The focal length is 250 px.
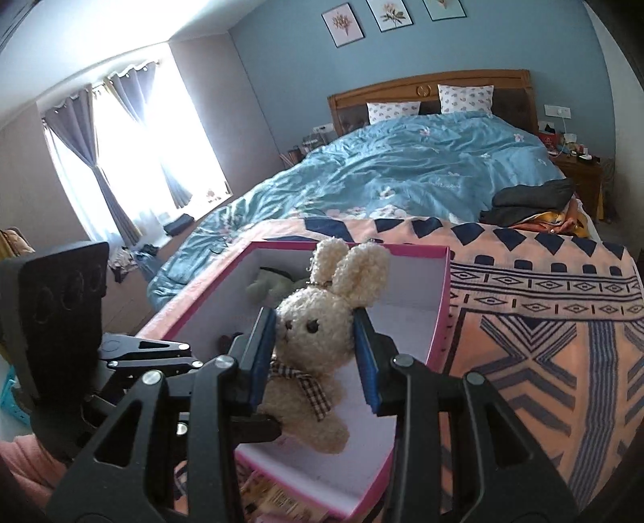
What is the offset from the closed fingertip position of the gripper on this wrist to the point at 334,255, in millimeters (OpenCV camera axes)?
(11, -35, 1)

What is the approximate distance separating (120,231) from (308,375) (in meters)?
2.50

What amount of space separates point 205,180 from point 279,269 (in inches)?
95.10

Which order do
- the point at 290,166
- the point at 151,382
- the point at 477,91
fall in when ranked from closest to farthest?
the point at 151,382
the point at 477,91
the point at 290,166

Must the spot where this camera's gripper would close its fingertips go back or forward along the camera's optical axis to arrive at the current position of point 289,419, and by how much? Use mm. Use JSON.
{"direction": "back", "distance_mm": 26}

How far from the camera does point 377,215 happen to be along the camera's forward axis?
66.5 cm

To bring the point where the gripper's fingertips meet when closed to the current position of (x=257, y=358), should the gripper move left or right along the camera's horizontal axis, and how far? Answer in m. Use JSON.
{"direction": "left", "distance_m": 0.021}

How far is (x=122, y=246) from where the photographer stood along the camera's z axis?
6.061 feet

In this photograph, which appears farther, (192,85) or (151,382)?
(192,85)

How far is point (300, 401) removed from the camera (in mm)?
105

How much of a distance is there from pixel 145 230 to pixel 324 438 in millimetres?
2578

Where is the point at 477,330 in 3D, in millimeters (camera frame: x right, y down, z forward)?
(194, 91, 232)

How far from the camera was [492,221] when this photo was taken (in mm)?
526

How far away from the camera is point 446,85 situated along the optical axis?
130.5cm

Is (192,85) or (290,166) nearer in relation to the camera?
(192,85)

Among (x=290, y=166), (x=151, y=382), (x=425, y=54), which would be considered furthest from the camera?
(x=290, y=166)

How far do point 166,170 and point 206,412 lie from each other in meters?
2.62

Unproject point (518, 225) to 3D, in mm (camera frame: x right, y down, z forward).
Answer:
(499, -65, 442)

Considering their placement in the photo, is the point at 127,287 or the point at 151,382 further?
the point at 127,287

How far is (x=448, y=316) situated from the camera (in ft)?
0.87

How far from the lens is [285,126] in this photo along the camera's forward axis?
254.1 cm

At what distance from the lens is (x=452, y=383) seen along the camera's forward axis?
65 millimetres

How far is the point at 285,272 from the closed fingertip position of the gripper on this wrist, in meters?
0.23

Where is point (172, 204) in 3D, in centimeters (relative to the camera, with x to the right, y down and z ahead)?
(-143.7, -49.2, 223.2)

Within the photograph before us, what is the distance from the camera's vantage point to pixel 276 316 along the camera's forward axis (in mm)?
118

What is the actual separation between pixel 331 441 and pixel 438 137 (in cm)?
148.5

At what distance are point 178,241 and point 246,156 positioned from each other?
118.6cm
